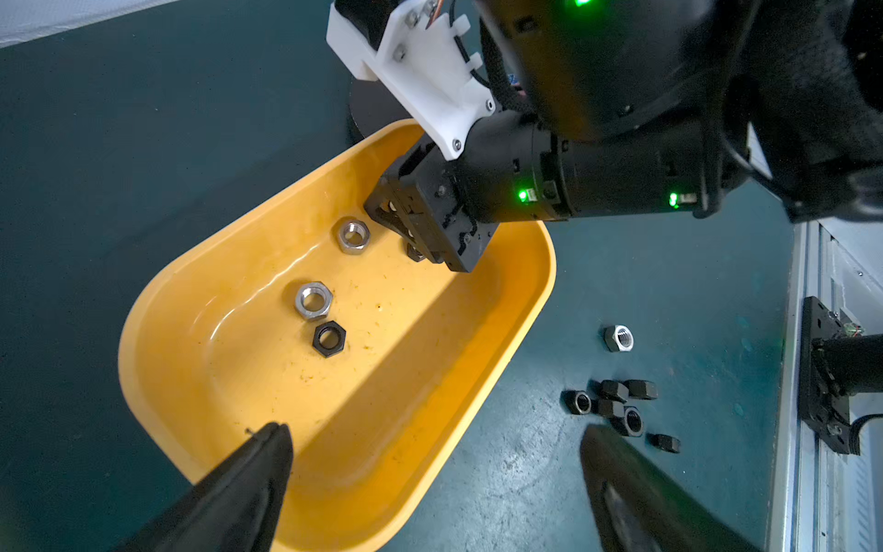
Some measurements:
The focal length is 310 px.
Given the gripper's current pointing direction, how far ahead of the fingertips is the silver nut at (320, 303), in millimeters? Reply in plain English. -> Measured along the approach axis, the fingertips are short of the silver nut at (320, 303) by 126 mm.
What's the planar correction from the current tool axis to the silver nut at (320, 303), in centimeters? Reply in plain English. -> The in-plane displacement from the gripper axis to the silver nut at (320, 303) amounts to 8.4 cm to the left and 3.4 cm down.
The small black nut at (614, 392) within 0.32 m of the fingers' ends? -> Yes.
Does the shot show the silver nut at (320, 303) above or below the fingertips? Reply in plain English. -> The silver nut at (320, 303) appears above the fingertips in the shot.
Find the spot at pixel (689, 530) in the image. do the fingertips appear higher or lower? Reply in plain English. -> The fingertips are higher in the image.
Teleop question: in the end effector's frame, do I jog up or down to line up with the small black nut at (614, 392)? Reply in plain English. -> In the gripper's frame, pointing straight at the small black nut at (614, 392) requires the gripper to move down.
